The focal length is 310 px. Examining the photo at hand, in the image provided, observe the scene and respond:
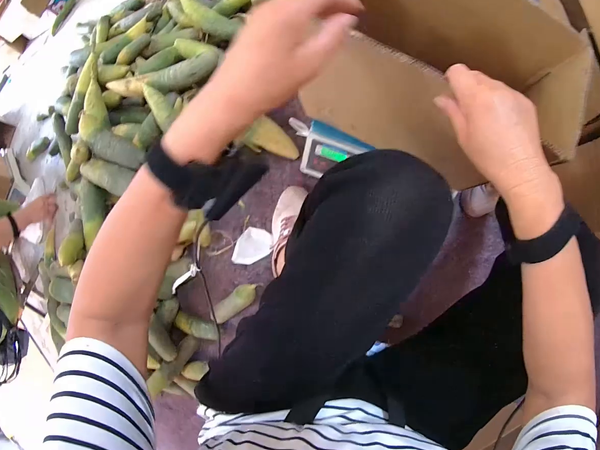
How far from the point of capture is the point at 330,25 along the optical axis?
191 millimetres

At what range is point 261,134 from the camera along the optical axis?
2.172 ft

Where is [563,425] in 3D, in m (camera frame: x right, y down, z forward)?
(0.211, 0.170, 0.147)

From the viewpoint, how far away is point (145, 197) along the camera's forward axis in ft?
0.665

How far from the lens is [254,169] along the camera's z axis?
10.55 inches

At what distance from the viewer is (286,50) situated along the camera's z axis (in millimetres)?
180

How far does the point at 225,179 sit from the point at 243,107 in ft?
0.271

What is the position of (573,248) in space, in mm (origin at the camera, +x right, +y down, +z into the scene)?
(218, 19, 180)

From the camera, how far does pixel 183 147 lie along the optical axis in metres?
0.191

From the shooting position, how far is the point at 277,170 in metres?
0.711

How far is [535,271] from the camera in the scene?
0.203 meters

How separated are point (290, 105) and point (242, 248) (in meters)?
0.348

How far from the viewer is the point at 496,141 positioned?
19.9cm

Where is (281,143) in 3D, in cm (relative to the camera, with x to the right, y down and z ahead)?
(-4.3, -17.8, 67.4)

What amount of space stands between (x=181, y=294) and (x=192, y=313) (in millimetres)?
52
